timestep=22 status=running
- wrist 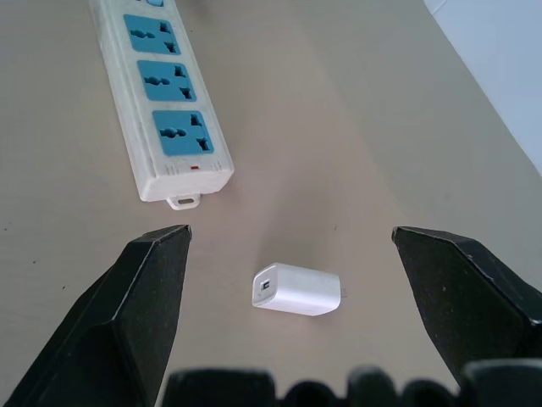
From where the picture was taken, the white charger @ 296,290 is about 20.7 cm away.
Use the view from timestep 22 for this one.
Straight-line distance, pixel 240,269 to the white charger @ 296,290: 4.7 cm.
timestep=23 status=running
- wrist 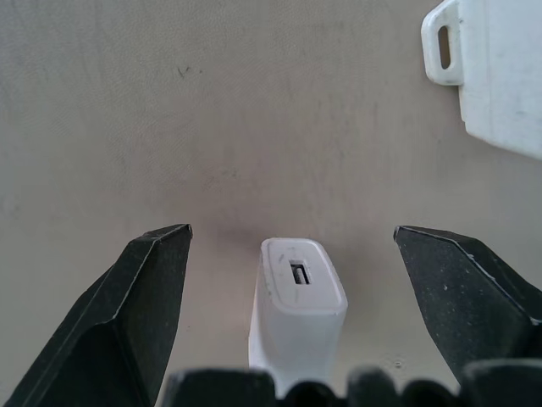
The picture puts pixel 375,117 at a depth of 11.2 cm.
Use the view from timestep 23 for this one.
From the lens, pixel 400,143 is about 11.7 cm away.
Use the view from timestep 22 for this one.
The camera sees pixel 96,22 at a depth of 24.5 cm.
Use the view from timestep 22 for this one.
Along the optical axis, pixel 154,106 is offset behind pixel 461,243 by 13.2 cm.
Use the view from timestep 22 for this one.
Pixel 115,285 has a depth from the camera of 6.4 cm.
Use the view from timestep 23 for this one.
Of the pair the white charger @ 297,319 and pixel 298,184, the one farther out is pixel 298,184.
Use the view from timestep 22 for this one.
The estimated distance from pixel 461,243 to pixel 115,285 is 7.4 cm.
